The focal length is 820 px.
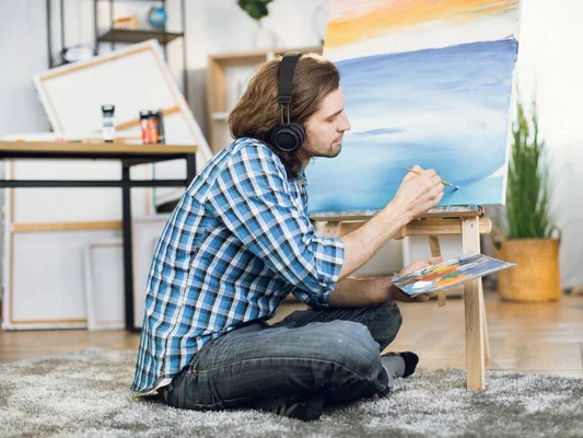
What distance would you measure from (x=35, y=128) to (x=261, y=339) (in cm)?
331

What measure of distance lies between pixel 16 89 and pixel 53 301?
1.43m

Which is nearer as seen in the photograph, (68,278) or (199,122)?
(68,278)

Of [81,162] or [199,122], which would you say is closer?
[81,162]

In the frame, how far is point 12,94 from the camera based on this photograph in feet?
14.9

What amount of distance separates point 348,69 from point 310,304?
764 mm

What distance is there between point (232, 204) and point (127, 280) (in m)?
2.10

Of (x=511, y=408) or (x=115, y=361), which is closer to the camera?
(x=511, y=408)

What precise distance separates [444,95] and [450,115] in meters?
0.07

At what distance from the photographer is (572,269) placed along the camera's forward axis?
4.59m

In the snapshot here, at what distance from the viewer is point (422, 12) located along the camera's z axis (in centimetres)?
235

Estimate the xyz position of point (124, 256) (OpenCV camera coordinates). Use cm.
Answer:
(-74, 17, 362)

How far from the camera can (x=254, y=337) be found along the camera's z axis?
167 cm

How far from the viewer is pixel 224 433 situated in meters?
1.55

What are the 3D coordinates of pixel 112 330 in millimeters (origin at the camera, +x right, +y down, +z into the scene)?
(-802, 496, 3653)

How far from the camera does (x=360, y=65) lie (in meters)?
2.36

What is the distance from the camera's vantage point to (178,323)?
170cm

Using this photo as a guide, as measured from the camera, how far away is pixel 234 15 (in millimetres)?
4985

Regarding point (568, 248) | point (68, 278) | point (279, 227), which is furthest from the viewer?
point (568, 248)

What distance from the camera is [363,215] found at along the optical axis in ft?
6.87

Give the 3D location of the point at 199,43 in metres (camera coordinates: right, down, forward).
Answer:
(-0.56, -1.07, 4.98)

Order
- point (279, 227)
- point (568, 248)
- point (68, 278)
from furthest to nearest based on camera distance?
1. point (568, 248)
2. point (68, 278)
3. point (279, 227)

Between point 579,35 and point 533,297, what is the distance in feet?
4.95
